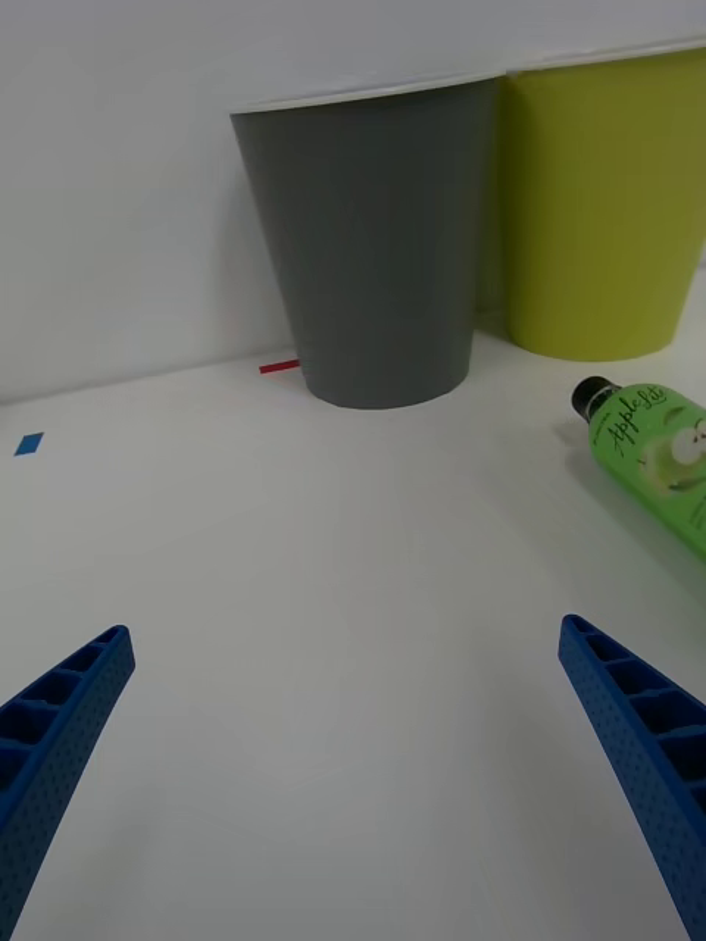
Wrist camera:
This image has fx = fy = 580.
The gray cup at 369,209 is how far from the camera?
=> About 38.6 cm from the camera.
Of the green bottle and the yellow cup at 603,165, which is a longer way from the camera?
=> The yellow cup, it's more distant.
